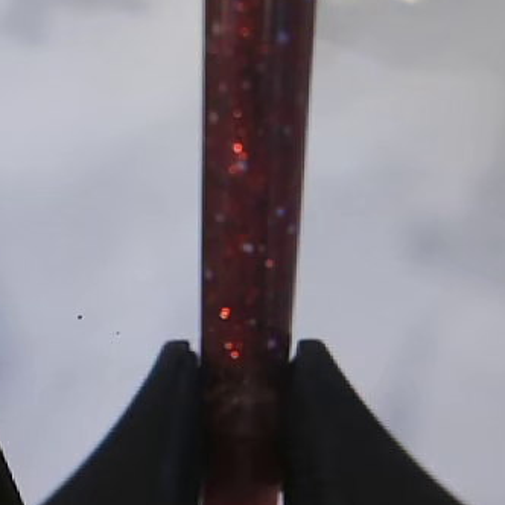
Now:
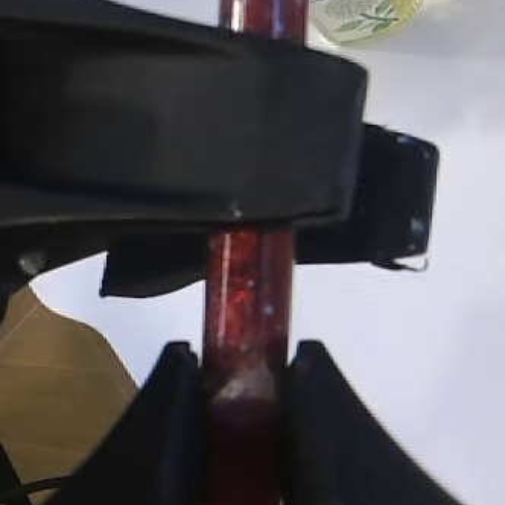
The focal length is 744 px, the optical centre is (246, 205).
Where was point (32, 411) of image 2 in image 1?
out of view
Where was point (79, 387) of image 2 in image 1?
out of view
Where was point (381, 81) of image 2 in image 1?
hidden
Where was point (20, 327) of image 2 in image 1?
out of view
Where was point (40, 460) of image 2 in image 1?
out of view
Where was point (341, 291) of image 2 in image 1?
[174, 239]
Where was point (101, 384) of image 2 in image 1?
out of view
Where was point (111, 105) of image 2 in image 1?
moved
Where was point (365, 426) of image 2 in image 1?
on the gripper
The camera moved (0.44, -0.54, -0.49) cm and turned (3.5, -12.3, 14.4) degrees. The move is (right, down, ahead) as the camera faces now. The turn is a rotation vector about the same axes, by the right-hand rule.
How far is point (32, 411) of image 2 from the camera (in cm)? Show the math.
Match in image 1: out of view, so can't triangulate
Estimated depth ≈ 135.9 cm
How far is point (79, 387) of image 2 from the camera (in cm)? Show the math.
Match in image 1: out of view, so can't triangulate
Estimated depth ≈ 132.4 cm
